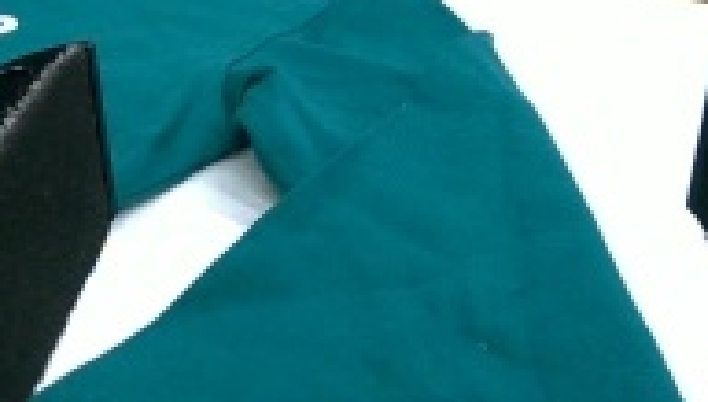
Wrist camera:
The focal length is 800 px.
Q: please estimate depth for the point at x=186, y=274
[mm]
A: 202
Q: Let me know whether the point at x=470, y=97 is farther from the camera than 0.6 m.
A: No
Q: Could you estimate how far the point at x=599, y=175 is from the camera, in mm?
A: 258
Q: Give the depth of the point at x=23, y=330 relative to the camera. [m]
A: 0.087
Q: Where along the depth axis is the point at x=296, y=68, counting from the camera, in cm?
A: 28.7
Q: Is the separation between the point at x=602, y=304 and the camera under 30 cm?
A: Yes
